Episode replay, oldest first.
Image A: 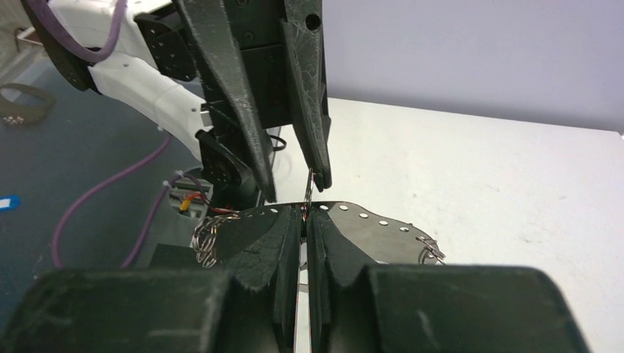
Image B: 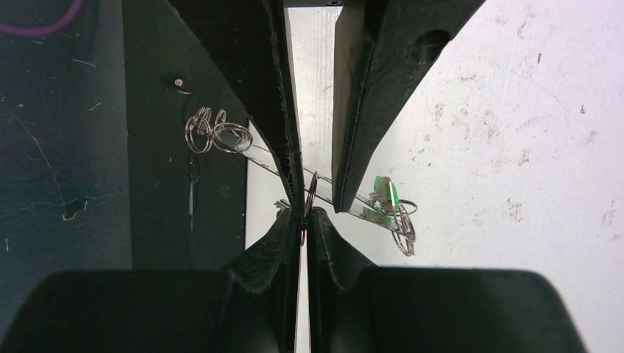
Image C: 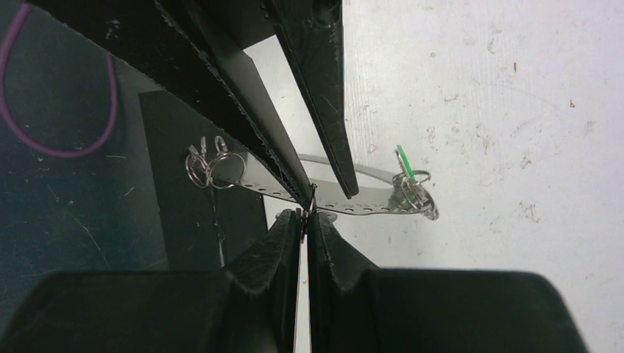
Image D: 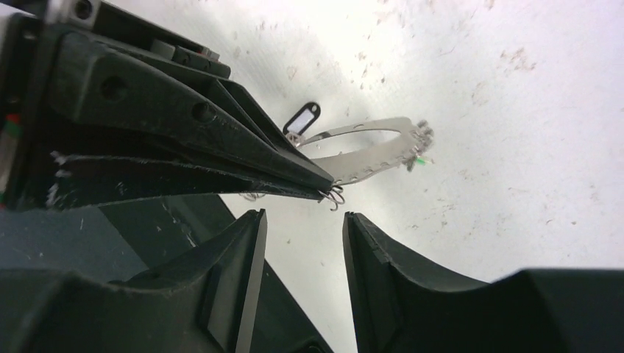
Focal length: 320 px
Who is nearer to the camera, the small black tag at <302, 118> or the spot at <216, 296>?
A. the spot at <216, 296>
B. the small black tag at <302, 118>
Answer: A
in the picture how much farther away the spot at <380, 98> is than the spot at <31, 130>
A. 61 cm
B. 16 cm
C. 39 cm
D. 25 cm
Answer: D
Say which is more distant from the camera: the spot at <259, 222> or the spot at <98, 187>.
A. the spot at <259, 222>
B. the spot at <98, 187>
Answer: A
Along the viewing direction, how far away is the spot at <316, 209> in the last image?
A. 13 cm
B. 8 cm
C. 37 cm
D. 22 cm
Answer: C
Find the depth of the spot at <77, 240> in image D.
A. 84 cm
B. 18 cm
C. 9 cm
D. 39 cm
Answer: D
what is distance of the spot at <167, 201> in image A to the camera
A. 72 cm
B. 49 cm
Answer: B
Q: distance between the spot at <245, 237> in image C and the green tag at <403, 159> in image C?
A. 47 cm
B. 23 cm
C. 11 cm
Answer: B
